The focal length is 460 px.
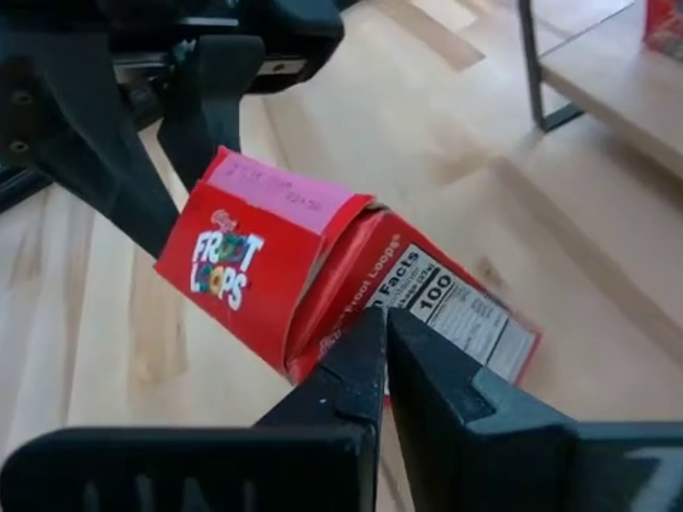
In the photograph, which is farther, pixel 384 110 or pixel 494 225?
pixel 384 110

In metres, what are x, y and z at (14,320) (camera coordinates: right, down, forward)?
(-0.262, 0.052, 0.372)

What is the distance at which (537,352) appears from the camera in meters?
0.193

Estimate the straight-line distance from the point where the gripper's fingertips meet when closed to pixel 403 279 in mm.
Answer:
13

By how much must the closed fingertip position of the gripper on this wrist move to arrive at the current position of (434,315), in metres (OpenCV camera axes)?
(0.012, -0.003, 0.009)

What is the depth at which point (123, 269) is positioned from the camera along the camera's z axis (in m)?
0.355

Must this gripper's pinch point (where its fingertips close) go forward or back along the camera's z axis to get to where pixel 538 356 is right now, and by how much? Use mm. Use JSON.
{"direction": "forward", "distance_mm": 83}

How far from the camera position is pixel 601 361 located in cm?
18.1

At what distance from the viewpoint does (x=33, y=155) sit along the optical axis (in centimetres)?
15.5

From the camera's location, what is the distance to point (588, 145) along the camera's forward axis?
247 mm

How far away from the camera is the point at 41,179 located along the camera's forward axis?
0.510 metres

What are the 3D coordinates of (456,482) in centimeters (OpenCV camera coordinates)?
(1.5, 3.0, 6.0)

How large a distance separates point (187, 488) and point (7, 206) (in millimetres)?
605

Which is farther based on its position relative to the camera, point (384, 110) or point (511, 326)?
point (384, 110)

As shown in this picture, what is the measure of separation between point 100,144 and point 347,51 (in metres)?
0.338

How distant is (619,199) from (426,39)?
23.3 centimetres

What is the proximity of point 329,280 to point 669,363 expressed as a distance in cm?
14.6

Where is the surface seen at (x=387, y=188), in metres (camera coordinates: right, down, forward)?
(0.029, -0.043, 0.292)

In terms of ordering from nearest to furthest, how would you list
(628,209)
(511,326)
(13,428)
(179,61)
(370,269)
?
1. (370,269)
2. (511,326)
3. (179,61)
4. (628,209)
5. (13,428)

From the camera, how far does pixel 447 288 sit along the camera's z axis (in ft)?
0.389

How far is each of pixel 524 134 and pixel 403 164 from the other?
7.5cm

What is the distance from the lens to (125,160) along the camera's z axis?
0.138m

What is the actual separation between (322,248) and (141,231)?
71 millimetres

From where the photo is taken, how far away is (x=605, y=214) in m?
0.219

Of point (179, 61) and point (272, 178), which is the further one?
point (179, 61)

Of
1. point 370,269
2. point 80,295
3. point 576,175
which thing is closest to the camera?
point 370,269

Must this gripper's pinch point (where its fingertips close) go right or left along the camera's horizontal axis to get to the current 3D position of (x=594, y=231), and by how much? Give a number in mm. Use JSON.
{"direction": "right", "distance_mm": 107}
